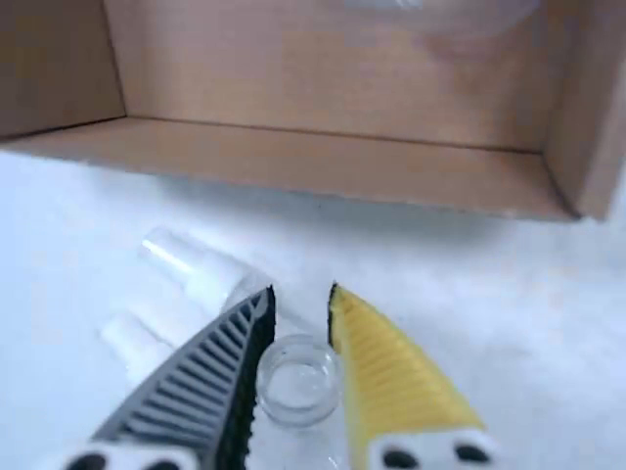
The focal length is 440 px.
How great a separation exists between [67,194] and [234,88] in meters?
0.111

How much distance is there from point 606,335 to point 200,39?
168 mm

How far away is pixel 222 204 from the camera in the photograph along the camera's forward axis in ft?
0.591

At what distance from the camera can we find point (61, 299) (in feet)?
0.824

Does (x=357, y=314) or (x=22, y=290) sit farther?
(x=22, y=290)

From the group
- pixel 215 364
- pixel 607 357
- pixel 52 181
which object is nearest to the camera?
pixel 215 364

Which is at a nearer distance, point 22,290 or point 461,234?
point 461,234

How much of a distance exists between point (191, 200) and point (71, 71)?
0.204 feet

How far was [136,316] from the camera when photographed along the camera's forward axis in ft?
0.750

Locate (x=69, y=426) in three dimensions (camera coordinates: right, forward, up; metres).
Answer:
(-0.168, 0.305, -0.129)

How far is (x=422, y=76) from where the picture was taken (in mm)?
135

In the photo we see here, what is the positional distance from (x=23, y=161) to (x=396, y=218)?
0.188 m

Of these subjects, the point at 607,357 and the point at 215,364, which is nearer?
the point at 215,364

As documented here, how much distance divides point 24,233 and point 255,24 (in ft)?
0.590

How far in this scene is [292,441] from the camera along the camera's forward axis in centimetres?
20.8

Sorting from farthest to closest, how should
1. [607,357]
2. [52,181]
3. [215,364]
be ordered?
[52,181]
[607,357]
[215,364]

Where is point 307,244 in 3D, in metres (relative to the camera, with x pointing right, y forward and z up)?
(-0.002, 0.172, -0.002)

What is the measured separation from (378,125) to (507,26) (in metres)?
0.045

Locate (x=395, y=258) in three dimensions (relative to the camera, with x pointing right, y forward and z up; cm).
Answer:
(3.0, 16.0, -0.7)

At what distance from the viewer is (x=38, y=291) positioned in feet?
0.847

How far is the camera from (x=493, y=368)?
0.519 ft

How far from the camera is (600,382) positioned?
144 mm

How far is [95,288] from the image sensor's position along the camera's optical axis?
0.771 ft
